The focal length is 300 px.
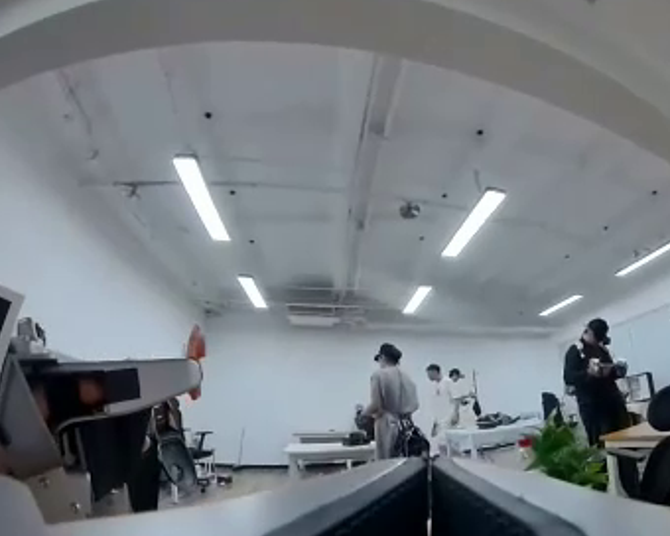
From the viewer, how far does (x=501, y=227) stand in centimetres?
403.6

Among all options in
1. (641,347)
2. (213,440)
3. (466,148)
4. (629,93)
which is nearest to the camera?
(629,93)

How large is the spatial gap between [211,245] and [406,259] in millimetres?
3129

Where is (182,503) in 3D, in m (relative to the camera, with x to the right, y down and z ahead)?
(-2.076, 2.711, 3.020)

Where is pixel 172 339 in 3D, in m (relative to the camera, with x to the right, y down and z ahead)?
(-2.856, 1.144, 5.099)

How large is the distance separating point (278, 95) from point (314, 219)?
1.765m

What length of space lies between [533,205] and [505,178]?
780 millimetres

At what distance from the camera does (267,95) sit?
2557mm

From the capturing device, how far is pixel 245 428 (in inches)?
218.24

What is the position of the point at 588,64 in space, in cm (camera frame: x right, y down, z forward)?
(83.8, -80.6, 74.4)

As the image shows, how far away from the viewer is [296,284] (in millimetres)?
5827

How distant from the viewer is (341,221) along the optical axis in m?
4.073

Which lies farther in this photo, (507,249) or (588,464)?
(507,249)

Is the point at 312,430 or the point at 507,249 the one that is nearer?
the point at 507,249

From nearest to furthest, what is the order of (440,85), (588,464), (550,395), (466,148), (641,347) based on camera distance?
1. (588,464)
2. (440,85)
3. (466,148)
4. (641,347)
5. (550,395)

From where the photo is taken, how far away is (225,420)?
561.4cm

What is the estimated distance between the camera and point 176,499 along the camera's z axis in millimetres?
3005

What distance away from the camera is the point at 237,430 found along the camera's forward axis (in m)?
5.536

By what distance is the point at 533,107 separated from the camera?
2.372 meters

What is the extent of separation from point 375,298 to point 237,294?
278.5cm

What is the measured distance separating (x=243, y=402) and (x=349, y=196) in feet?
14.962

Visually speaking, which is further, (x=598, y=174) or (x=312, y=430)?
(x=312, y=430)

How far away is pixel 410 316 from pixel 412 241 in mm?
2023
